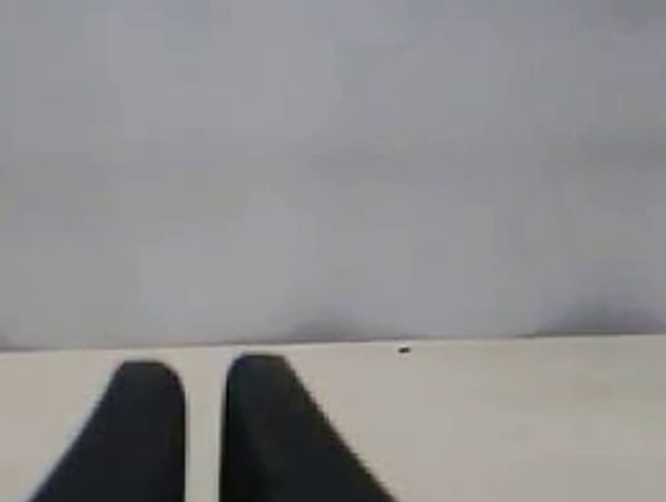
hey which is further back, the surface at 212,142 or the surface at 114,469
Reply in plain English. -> In terms of distance to the camera, between the surface at 212,142 and the surface at 114,469 the larger belongs to the surface at 212,142.
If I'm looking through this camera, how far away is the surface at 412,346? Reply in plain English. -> The z-distance from the camera to the surface at 412,346 is 75.0 cm.
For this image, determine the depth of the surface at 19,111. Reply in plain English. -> The surface at 19,111 appears at a camera distance of 66.8 cm.
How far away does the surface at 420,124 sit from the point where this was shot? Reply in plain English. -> Relative to the camera, the surface at 420,124 sits at a depth of 70.4 cm.
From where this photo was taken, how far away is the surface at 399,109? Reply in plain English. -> The photo places the surface at 399,109 at a depth of 69.9 cm.
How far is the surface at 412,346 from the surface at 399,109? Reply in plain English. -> The actual distance between the surface at 412,346 and the surface at 399,109 is close to 14.1 cm.
